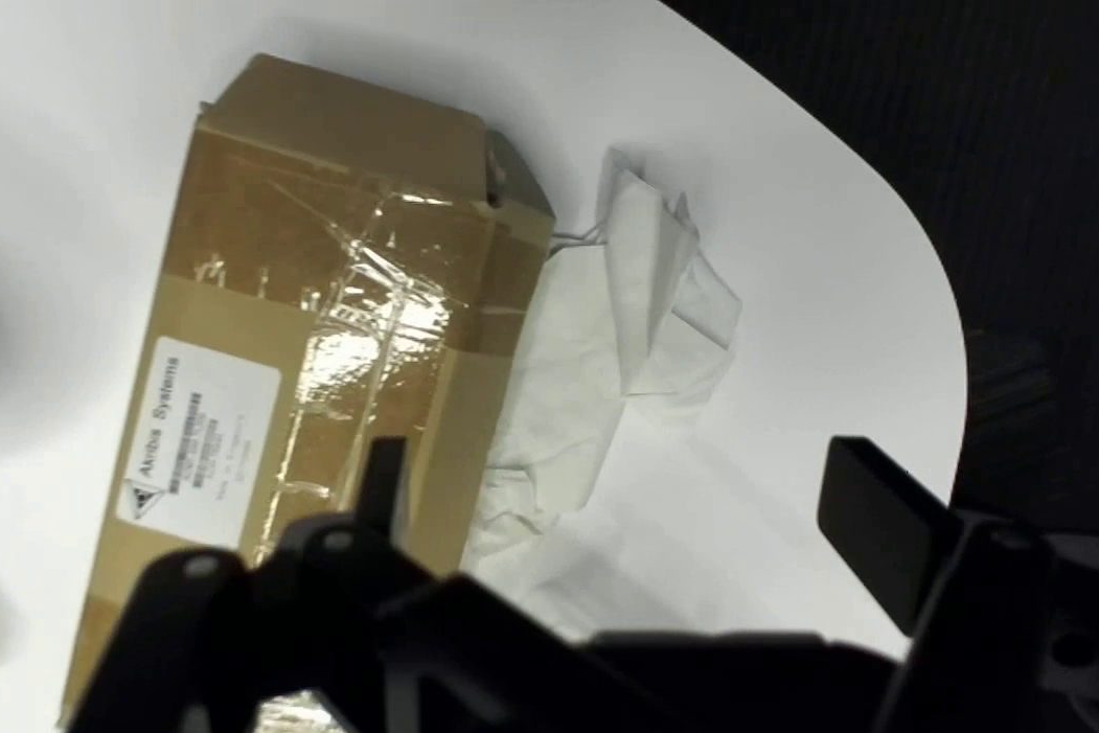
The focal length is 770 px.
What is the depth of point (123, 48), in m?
0.328
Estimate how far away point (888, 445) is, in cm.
39.0
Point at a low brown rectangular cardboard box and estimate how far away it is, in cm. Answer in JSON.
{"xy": [325, 367], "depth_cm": 29.8}
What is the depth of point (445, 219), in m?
0.290
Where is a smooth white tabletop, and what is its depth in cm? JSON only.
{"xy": [818, 273], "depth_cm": 37.5}
